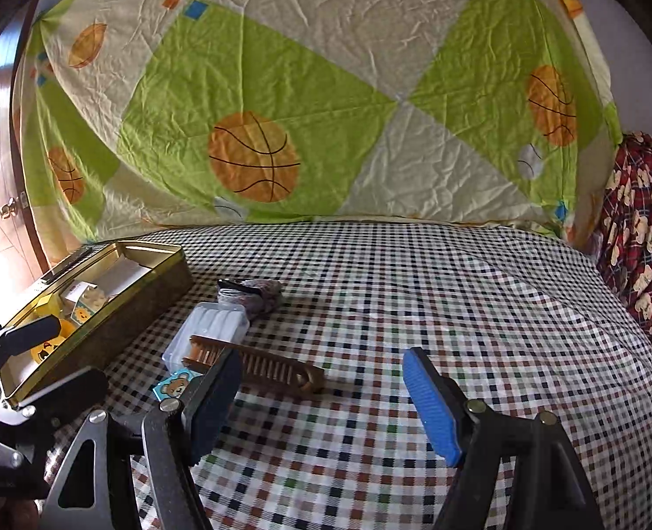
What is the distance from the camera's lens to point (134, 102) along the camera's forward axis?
34.1cm

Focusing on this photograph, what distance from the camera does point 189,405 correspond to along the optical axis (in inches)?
2.74

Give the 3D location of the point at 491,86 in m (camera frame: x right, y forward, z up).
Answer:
(0.271, 0.310, 0.297)

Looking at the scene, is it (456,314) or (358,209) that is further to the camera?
(358,209)

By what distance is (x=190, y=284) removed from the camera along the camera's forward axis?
0.312 m

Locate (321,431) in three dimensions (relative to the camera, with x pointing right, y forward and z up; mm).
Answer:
(-2, 152, -108)

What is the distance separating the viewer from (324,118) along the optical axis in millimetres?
369

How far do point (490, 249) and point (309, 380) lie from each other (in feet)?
1.093

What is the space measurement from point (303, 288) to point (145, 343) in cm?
18.6

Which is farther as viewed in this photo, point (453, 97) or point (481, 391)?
point (453, 97)

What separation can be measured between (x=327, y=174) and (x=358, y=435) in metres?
0.367

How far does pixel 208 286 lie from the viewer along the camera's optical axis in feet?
1.040

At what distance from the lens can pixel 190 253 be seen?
408 millimetres

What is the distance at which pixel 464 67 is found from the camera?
0.302 meters

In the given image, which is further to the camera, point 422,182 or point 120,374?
point 422,182

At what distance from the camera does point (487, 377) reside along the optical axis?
0.574 feet

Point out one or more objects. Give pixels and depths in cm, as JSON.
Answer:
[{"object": "checked cloth", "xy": [451, 306], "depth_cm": 25.7}, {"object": "comb", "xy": [270, 368], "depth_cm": 17.4}, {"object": "case", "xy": [213, 328], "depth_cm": 21.5}, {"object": "bear block", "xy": [176, 385], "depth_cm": 14.8}]

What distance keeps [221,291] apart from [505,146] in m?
0.480
